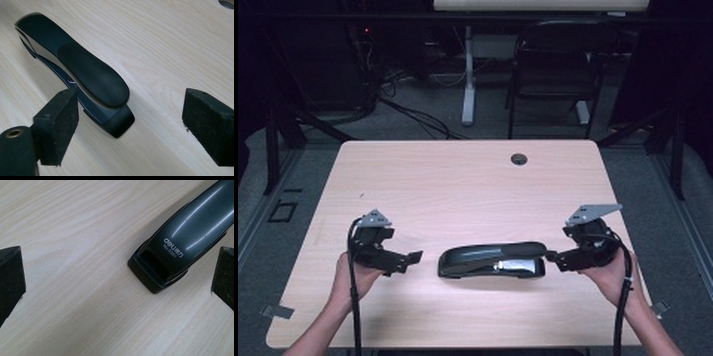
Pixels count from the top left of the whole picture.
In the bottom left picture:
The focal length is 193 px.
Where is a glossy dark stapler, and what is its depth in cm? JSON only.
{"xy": [200, 226], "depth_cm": 17.1}
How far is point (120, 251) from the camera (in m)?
0.211
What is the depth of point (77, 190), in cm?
24.1
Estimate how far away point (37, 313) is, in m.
0.167
